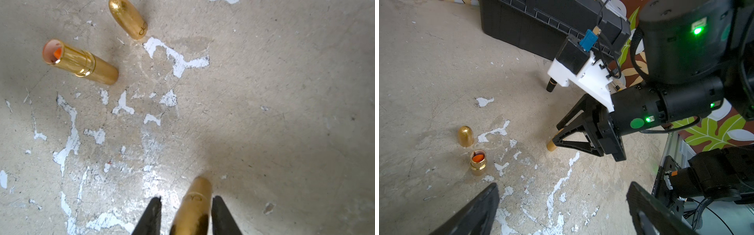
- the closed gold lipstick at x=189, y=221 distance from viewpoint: 8.7 cm.
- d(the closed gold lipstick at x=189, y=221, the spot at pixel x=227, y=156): 6.7 cm.
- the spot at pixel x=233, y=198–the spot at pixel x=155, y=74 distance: 11.6 cm.
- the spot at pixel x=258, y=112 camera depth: 14.0 cm.
